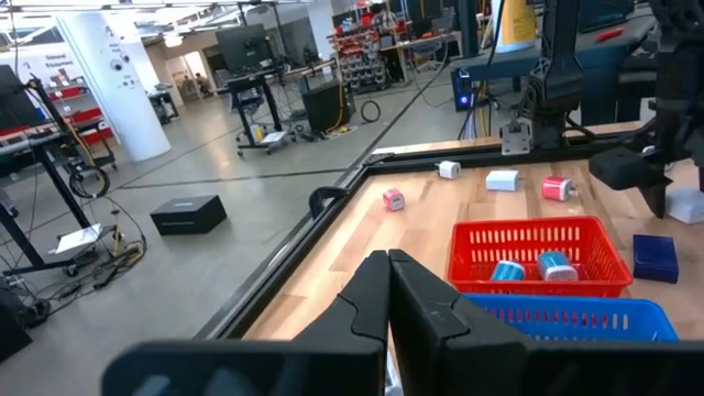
- true distance the surface at (123, 217) to the surface at (526, 209) (m): 3.87
- deeper object, the surface at (123, 217) vs the surface at (142, 234): surface at (123, 217)
- sensor-to-surface at (468, 140) distance (m): 0.83
- camera proximity the surface at (526, 209) vs the surface at (259, 37): surface at (526, 209)
- the surface at (88, 106) distance from viewpoint (m): 4.94
- the surface at (376, 125) camera distance (m): 4.24
- Euclidean distance the surface at (259, 37) to the surface at (468, 140) (m): 3.49
